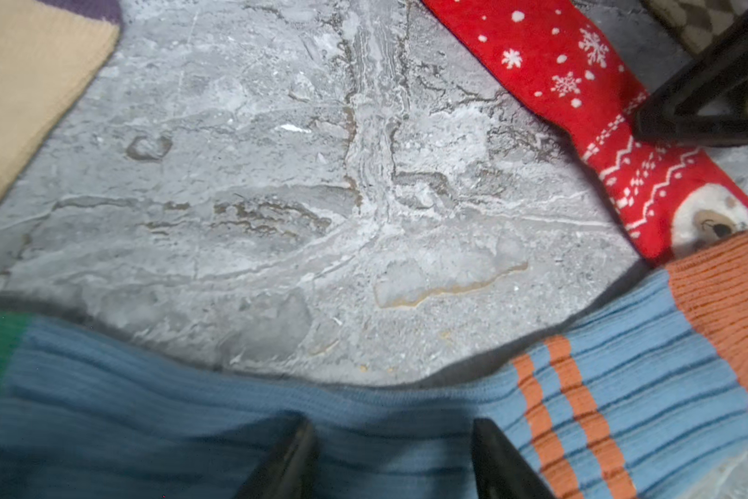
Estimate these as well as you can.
In which direction and by how much should the end effector translate sideways to align with the argyle sock at <33, 47>? Roughly is fine. Write numbers in words.
left: one hundred twenty-eight millimetres

